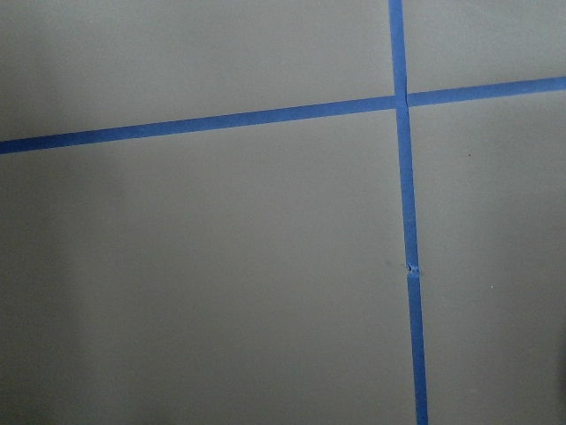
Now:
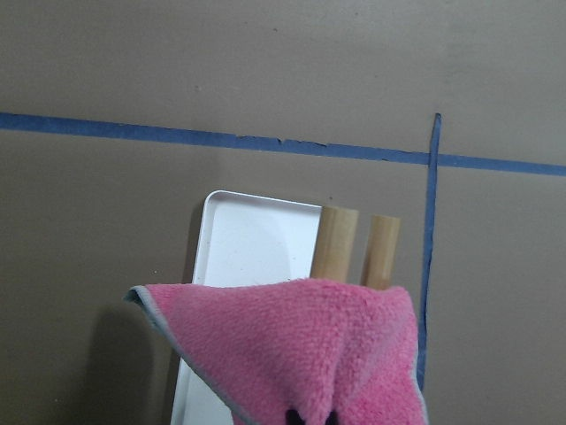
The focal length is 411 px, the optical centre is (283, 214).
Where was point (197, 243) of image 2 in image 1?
out of view
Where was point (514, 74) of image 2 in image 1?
out of view
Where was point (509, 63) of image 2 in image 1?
out of view
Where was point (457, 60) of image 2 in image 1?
out of view
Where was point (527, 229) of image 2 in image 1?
out of view
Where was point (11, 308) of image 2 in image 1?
[533, 232]
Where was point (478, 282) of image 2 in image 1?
out of view
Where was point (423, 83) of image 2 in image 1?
out of view
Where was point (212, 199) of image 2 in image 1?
out of view
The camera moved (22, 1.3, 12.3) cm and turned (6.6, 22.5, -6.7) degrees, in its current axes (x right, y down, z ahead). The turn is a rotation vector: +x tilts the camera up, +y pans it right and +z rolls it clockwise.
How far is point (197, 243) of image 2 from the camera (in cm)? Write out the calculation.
In image 1: out of view, so can't triangulate
Depth by eye ≈ 28.4 cm
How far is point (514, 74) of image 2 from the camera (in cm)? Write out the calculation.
In image 1: out of view, so can't triangulate
Depth by eye ≈ 36.9 cm
